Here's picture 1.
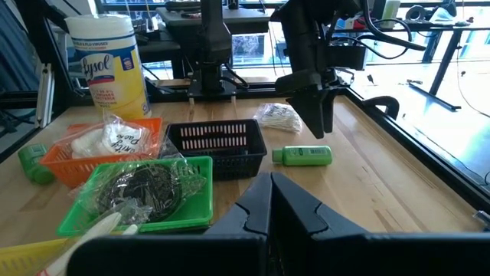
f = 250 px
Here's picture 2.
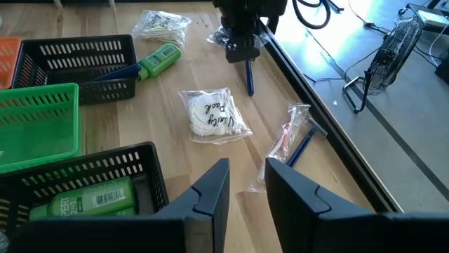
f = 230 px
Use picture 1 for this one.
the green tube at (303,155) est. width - 1.3 in
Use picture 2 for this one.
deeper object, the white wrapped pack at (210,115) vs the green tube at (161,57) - the green tube
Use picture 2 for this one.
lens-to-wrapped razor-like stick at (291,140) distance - 14.4 in
